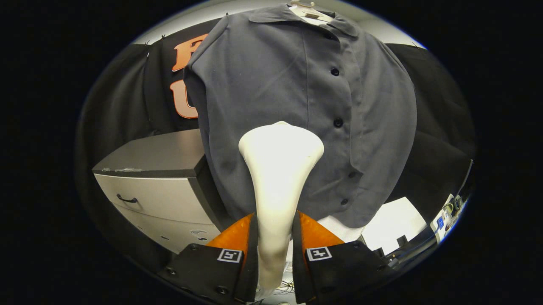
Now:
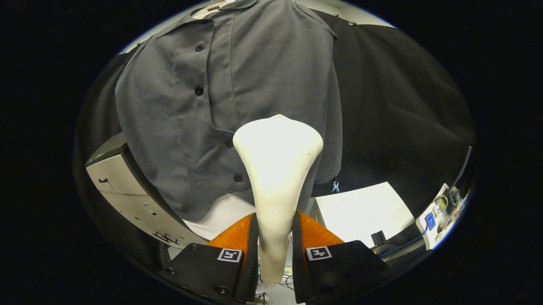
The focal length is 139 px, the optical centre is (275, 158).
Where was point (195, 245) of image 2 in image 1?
on the gripper
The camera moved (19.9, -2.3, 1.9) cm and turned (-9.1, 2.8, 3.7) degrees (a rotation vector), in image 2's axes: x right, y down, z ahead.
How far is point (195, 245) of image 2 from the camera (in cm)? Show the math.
Same point in image 1: it moves with the camera, so can't triangulate
Depth ≈ 6.1 cm
